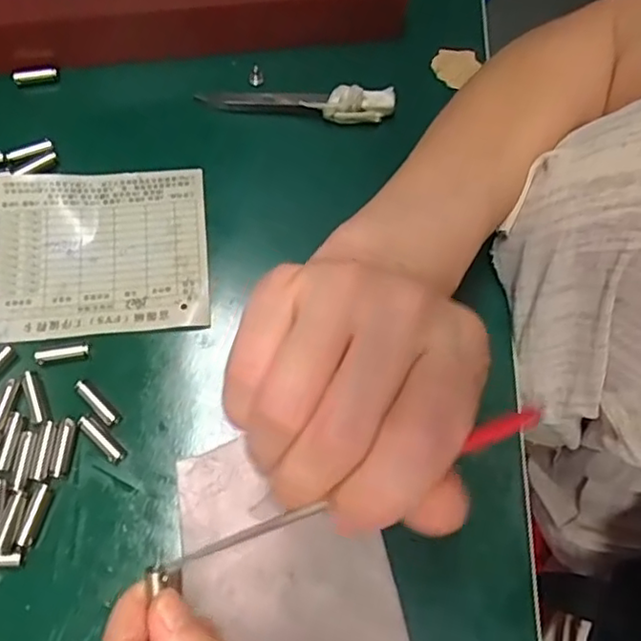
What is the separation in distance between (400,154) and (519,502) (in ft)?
0.602

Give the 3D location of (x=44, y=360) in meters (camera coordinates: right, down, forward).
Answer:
(-0.128, 0.018, 0.282)

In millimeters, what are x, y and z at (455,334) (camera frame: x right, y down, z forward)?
(35, 3, 173)

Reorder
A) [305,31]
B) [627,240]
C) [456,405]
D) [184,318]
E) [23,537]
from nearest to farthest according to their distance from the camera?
[456,405] < [627,240] < [23,537] < [184,318] < [305,31]

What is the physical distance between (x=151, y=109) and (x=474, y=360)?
10.03 inches

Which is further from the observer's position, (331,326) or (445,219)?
(445,219)

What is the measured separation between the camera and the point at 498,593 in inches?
10.71

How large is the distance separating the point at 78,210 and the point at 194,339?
9.3 cm

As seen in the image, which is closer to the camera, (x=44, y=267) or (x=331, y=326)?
(x=331, y=326)

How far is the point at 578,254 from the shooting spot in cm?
24.9

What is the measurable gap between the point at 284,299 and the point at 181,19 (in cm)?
22.5

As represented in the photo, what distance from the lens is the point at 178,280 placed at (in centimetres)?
30.2

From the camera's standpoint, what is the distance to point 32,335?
0.288m

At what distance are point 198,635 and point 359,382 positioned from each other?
0.111 meters

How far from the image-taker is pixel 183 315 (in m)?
0.296

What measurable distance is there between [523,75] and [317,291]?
6.85 inches

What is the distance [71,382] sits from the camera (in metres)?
0.280

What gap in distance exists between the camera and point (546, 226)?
0.842ft

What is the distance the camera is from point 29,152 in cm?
31.5

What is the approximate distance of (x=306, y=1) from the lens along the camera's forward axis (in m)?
0.330

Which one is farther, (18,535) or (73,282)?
(73,282)

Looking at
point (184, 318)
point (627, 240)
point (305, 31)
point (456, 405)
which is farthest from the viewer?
point (305, 31)

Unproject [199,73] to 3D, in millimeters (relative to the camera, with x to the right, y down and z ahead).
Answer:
(-70, -143, 349)
